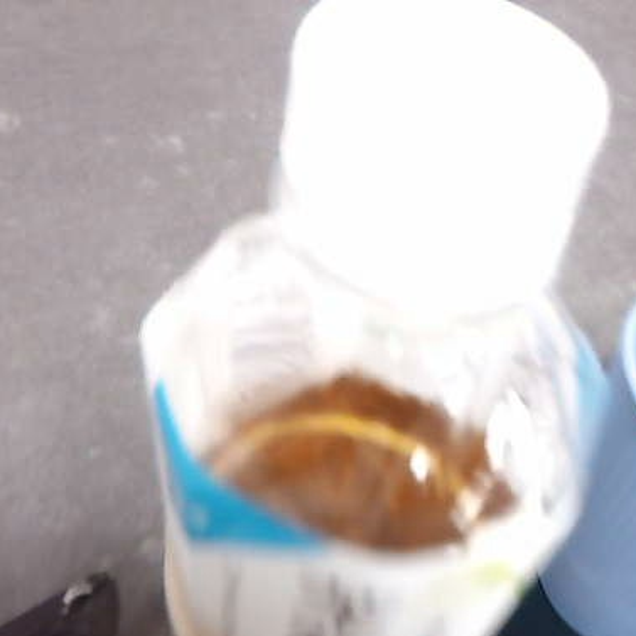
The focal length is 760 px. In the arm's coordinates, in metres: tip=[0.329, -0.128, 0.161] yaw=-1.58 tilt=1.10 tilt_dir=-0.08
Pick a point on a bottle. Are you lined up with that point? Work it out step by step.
Bottle: pixel (361, 363)
Spot straight below the gripper: (408, 590)
Error right in the picture ≈ -0.012 m
Error up in the picture ≈ 0.004 m
Picture right, in the arm's axes = (cos(yaw), sin(yaw)) = (cos(-1.58), sin(-1.58)) = (-0.009, -1.000)
Picture up, in the arm's axes = (-sin(yaw), cos(yaw)) = (1.000, -0.009)
Move = error right * picture right + error up * picture up = -0.012 * (-0.009, -1.000) + 0.004 * (1.000, -0.009) = (0.004, 0.012) m
Target = tip + move = (0.329, -0.128) + (0.004, 0.012) = (0.333, -0.116) m
Length of the move = sqrt(0.004^2 + 0.012^2) = 0.013 m
Lined up (within 0.02 m)? 0.013 < 0.02, so yes
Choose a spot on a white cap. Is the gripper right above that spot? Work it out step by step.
White cap: pixel (447, 118)
Spot straight below the gripper: (408, 590)
Error right in the picture ≈ -0.005 m (as if seen from straight overhead; perspective puts the point's pixel right of the landing spot)
Error up in the picture ≈ 0.017 m
Picture right, in the arm's axes = (cos(yaw), sin(yaw)) = (cos(-1.58), sin(-1.58)) = (-0.009, -1.000)
Picture up, in the arm's axes = (-sin(yaw), cos(yaw)) = (1.000, -0.009)
Move = error right * picture right + error up * picture up = -0.005 * (-0.009, -1.000) + 0.017 * (1.000, -0.009) = (0.017, 0.005) m
Target = tip + move = (0.329, -0.128) + (0.017, 0.005) = (0.346, -0.123) m
Length of the move = sqrt(0.017^2 + 0.005^2) = 0.018 m
Lined up (within 0.02 m)? 0.018 < 0.02, so yes
